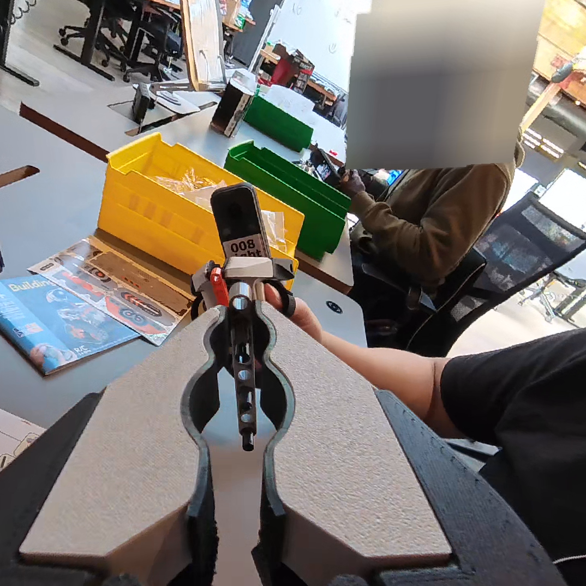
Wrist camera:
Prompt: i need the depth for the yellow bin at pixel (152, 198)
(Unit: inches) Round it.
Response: 23 inches

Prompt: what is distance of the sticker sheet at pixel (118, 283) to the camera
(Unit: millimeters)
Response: 524 millimeters

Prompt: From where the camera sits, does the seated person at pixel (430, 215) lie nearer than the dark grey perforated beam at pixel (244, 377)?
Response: No

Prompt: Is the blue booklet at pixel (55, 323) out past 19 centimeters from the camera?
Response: Yes

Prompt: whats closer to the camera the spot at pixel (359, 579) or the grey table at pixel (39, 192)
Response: The spot at pixel (359, 579)

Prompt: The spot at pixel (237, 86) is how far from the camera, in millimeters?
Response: 1428 millimeters

